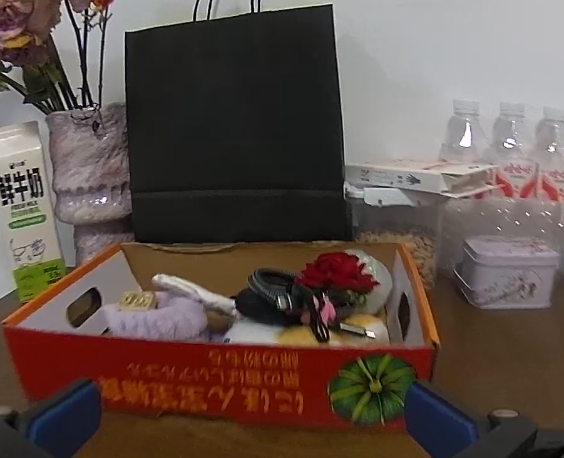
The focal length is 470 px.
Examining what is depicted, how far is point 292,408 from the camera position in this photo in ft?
0.976

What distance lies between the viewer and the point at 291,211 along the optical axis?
0.513m

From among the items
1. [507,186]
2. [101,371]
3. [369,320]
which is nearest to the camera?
[101,371]

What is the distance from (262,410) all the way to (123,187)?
1.197 ft

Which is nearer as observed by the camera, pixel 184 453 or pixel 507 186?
pixel 184 453

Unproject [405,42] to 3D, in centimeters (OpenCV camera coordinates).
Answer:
(16.0, -24.2, 55.3)

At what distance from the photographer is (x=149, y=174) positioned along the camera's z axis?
1.761 ft

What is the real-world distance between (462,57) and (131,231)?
489 millimetres

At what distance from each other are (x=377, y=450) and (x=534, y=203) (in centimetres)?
39.7

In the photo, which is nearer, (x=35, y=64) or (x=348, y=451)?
(x=348, y=451)

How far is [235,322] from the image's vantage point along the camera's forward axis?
386mm

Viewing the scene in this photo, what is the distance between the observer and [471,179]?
0.465 metres

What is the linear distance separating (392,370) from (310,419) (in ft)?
0.222

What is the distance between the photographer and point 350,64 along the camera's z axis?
57.3 cm

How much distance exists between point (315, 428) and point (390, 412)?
0.055m

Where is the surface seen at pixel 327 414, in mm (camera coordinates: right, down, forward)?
(32, 124, 295)

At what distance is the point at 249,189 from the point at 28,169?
0.284 meters

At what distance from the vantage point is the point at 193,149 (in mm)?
521

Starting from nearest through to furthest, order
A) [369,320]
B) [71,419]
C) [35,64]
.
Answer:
[71,419], [369,320], [35,64]

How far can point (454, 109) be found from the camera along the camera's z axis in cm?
54.0

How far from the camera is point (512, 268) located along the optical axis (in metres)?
0.462

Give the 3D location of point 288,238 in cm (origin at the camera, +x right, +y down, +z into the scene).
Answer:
(0.8, 1.1, 52.1)

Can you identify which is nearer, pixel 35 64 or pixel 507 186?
pixel 35 64
